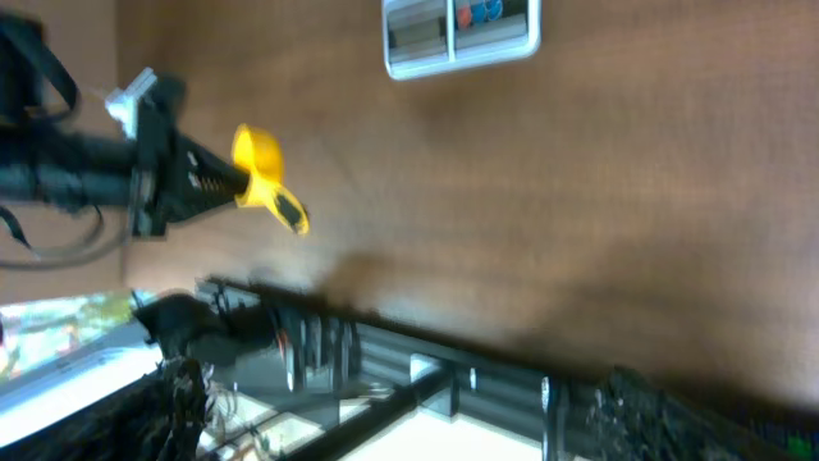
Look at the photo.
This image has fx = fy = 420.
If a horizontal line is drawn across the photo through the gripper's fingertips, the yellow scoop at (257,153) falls above it.
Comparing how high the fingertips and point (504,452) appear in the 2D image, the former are higher.
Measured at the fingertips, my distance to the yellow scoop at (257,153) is 292 millimetres.
